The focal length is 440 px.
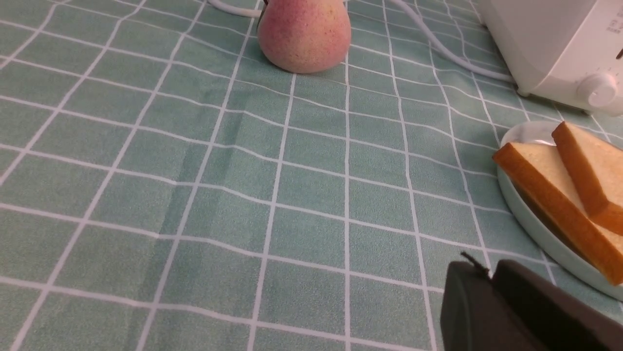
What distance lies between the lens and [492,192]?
32.8cm

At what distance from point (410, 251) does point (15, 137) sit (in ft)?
0.727

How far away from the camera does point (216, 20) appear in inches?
14.65

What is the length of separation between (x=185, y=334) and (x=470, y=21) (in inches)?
20.74

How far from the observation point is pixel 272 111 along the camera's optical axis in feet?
1.016

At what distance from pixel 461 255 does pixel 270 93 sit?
17.3 cm

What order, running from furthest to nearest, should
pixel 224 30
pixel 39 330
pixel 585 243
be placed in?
1. pixel 224 30
2. pixel 585 243
3. pixel 39 330

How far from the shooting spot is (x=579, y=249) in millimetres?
282

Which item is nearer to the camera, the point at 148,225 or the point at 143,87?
the point at 148,225

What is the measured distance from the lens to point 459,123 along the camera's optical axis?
384 mm

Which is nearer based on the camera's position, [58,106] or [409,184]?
[58,106]

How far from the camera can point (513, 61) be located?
17.67 inches

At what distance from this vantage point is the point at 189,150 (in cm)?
25.8

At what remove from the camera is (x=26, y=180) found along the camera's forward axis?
0.685ft

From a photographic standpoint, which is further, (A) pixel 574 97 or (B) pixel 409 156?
(A) pixel 574 97

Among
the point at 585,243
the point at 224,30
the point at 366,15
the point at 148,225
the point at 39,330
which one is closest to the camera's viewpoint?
the point at 39,330

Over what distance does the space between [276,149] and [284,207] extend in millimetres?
47

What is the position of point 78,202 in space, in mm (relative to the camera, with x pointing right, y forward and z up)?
(-112, 210, -10)

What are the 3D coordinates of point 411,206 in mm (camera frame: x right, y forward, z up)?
(64, 289, -17)

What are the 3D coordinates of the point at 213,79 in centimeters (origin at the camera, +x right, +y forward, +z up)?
(-7.1, 31.4, 7.3)

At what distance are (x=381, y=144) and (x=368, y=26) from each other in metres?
0.192

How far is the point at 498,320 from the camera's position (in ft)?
0.293

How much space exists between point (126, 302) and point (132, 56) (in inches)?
7.24
